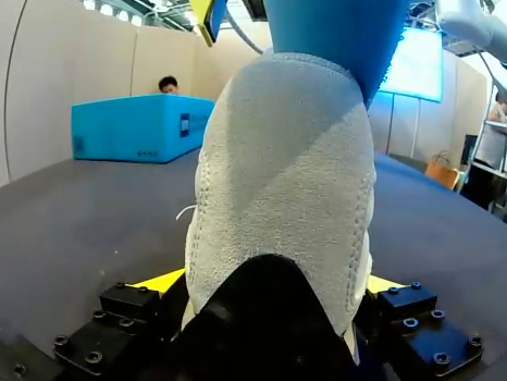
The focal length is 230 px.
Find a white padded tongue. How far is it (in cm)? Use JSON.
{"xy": [285, 180], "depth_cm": 7.1}
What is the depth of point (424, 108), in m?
1.72
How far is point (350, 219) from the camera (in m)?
0.07
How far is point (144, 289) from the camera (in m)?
0.08
